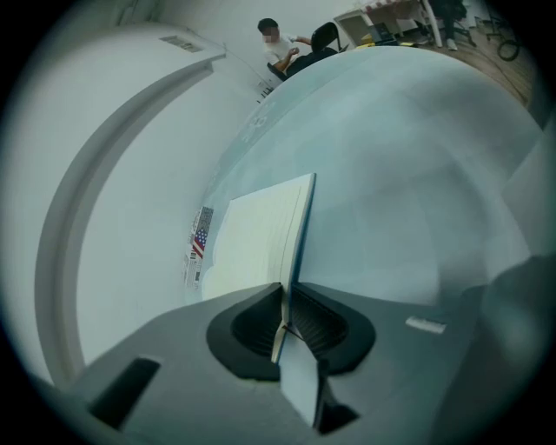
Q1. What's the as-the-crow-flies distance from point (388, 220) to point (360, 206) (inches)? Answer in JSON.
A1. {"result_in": 1.0}

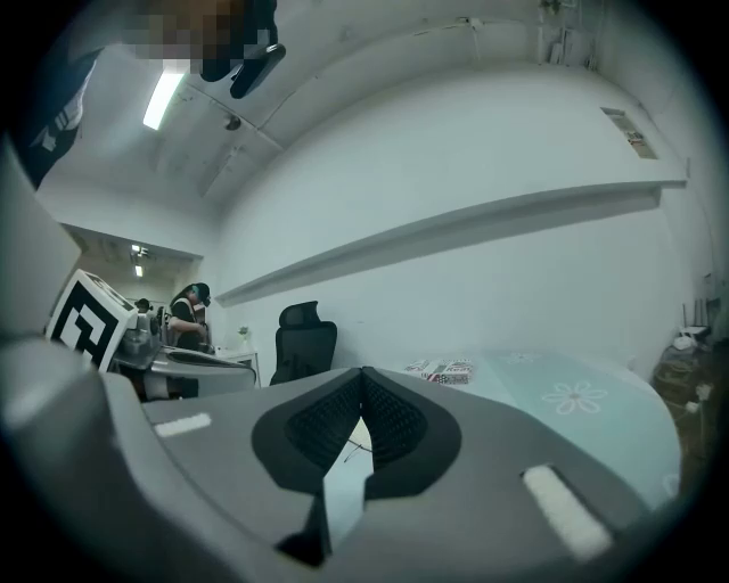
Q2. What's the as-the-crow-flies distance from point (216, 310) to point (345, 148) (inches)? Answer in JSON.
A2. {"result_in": 106.3}

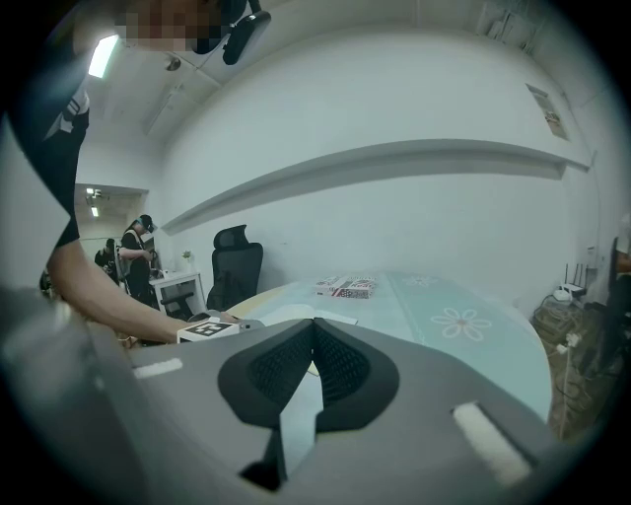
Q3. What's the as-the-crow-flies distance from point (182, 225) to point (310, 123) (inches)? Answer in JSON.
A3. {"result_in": 81.8}

